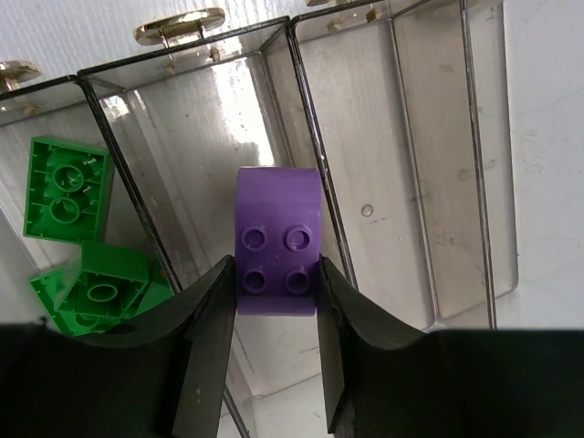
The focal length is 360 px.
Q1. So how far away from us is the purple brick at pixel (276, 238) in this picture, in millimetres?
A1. 132 millimetres

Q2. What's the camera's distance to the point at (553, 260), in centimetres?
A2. 29.1 centimetres

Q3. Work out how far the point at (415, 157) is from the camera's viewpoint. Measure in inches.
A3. 9.2 inches

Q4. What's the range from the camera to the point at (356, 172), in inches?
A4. 9.0 inches

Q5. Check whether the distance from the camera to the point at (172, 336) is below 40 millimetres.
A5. no

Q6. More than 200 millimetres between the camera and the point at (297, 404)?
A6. yes

